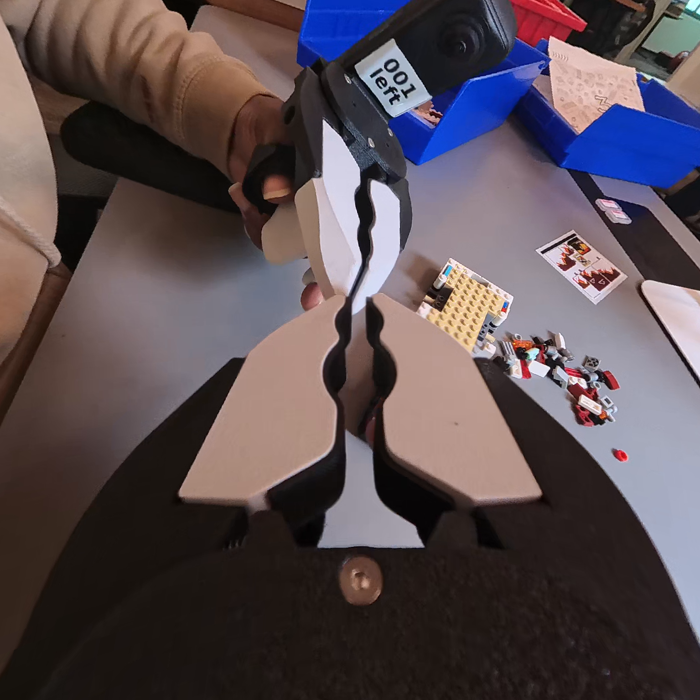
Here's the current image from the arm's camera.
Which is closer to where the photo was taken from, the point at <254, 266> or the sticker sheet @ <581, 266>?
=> point at <254, 266>
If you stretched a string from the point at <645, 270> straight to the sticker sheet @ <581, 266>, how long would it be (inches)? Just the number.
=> 4.4
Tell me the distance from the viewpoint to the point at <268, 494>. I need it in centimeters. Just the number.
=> 6.7
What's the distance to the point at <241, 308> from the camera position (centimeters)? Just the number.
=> 25.0
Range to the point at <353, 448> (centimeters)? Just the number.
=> 22.1
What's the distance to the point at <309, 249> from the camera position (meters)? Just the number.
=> 0.151
